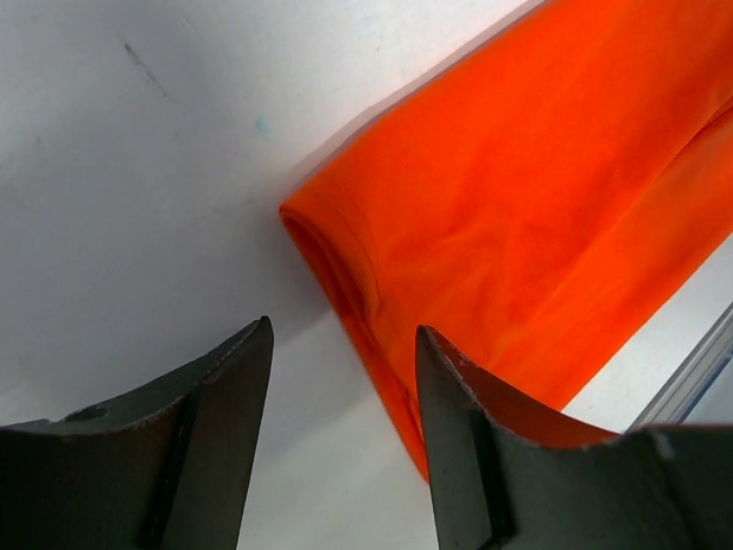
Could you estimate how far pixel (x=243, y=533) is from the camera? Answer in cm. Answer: 17.9 cm
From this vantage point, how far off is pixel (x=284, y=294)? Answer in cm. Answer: 15.7 cm
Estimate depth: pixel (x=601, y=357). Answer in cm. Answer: 28.1 cm
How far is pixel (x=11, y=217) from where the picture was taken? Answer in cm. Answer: 10.8 cm
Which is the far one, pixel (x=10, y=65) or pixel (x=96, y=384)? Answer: Pixel (x=96, y=384)
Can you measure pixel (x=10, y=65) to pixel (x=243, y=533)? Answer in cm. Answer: 17.0 cm
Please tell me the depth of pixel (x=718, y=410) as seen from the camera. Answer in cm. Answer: 46.9 cm
